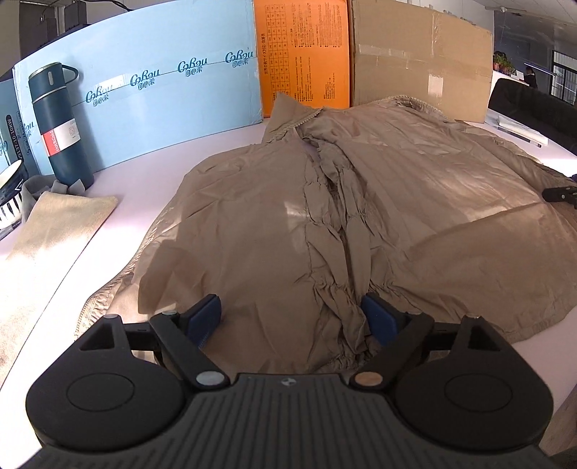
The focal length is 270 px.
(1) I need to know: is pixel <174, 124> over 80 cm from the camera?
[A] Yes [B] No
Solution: B
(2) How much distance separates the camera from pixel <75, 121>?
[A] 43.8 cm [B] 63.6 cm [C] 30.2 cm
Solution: C
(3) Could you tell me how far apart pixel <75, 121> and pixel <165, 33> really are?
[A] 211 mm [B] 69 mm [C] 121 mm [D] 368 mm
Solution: A
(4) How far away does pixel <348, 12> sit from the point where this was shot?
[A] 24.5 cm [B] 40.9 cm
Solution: B
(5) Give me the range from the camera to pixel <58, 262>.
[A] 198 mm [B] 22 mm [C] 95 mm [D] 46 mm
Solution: A
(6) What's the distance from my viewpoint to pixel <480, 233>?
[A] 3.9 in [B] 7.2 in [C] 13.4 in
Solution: B
